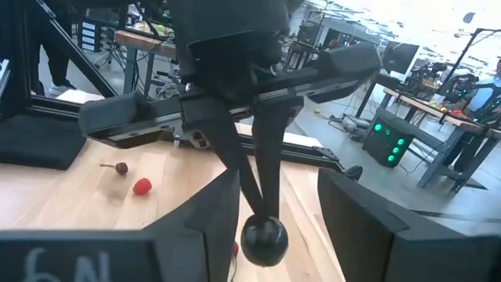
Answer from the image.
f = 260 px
<question>How far is the small red fruit at pixel (142, 188) from where the picture was taken? (in millimeters) A rough figure will do. Reply in plain English.</question>
<answer>As far as I can tell, the small red fruit at pixel (142, 188) is 400 mm from the camera.</answer>
<question>How far is the tiny dark round fruit at pixel (264, 239) from where the picture was taken? (in millimeters) A rough figure will do. Reply in plain English.</question>
<answer>As far as I can tell, the tiny dark round fruit at pixel (264, 239) is 126 mm from the camera.</answer>
<question>In the gripper frame, what is the left/right and up/down move toward the tiny dark round fruit at pixel (264, 239)? (in millimeters) A rough figure will do. Reply in plain English.</question>
<answer>Centering the claw on the tiny dark round fruit at pixel (264, 239) means moving it 3 mm to the left and 35 mm down.</answer>
<question>Where's the small red fruit at pixel (142, 188) relative to the claw, left or right? Reply in plain English.</question>
<answer>Compared with the jaws, the small red fruit at pixel (142, 188) is off to the left.</answer>
